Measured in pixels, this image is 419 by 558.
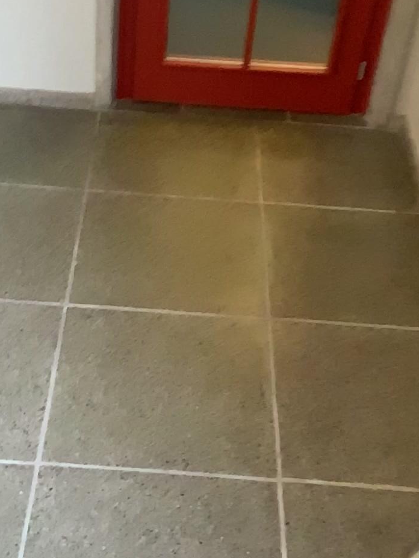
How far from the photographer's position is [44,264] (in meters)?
3.51

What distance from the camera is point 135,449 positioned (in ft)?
9.66

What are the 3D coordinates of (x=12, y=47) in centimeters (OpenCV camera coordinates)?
(-88, -103, 418)

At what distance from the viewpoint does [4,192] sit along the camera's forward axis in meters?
3.81

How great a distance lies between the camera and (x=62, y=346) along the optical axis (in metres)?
3.23

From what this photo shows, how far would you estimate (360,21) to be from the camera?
413 centimetres

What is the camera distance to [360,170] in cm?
416

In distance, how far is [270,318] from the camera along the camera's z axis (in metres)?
3.42

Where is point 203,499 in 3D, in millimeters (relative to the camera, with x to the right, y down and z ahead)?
(-21, 640, 2840)

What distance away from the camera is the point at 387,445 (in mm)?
3042

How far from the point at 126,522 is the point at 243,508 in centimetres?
34

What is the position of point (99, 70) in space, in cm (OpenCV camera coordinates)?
(-50, -94, 424)

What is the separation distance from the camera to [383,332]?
341 cm

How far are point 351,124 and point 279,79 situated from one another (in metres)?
0.40
